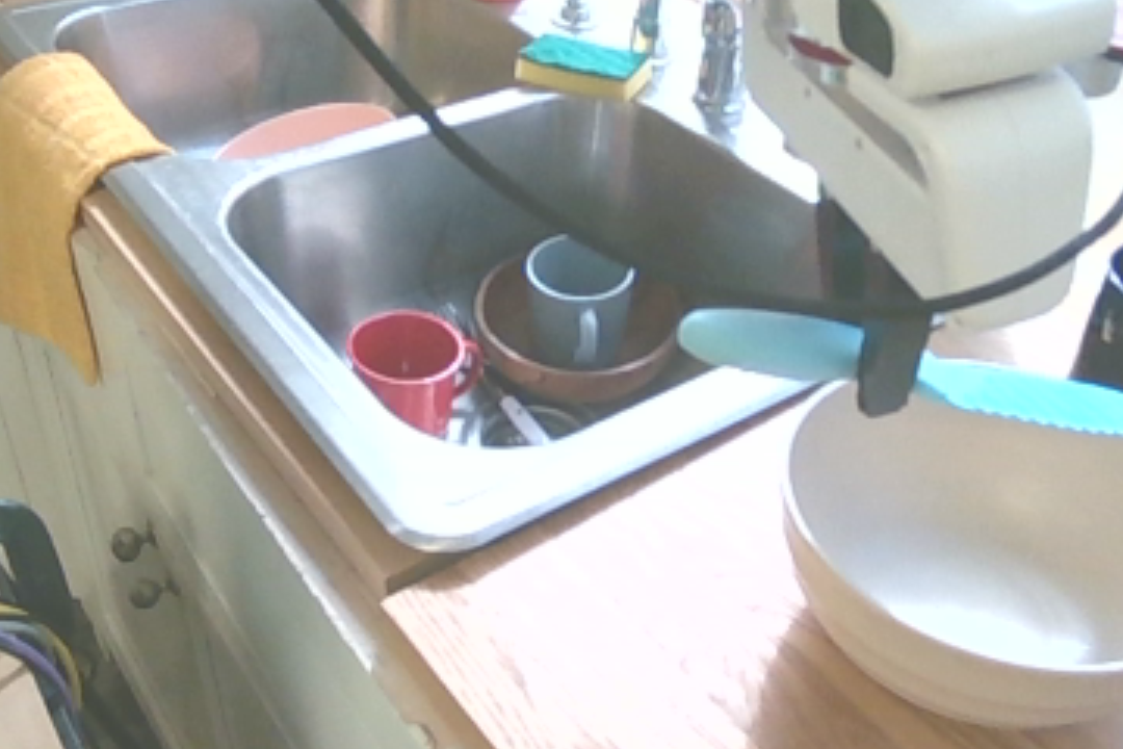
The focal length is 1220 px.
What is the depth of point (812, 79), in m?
0.459
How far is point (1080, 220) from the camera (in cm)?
36.0
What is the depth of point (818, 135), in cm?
46.2
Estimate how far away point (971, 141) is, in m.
0.349
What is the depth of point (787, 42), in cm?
48.1
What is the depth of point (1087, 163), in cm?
35.4
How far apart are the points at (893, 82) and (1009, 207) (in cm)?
5.0
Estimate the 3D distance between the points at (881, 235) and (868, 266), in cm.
3.9
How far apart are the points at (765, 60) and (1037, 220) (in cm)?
17.2
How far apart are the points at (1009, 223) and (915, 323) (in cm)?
11.4
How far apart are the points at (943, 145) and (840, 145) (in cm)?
9.3
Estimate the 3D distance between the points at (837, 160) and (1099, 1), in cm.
11.8
